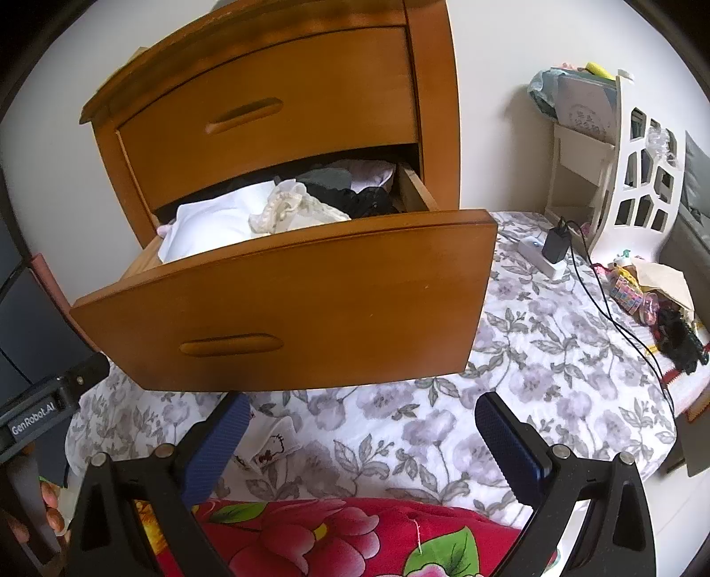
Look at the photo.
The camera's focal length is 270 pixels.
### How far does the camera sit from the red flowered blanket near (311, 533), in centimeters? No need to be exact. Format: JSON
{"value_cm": 11}

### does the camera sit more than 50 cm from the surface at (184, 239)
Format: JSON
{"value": false}

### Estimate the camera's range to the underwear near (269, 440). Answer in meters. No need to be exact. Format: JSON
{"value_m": 0.33}

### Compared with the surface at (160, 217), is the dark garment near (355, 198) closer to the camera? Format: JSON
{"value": true}

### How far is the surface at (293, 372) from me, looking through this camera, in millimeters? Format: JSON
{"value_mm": 220}

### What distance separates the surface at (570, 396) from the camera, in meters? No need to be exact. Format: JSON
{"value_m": 0.29}

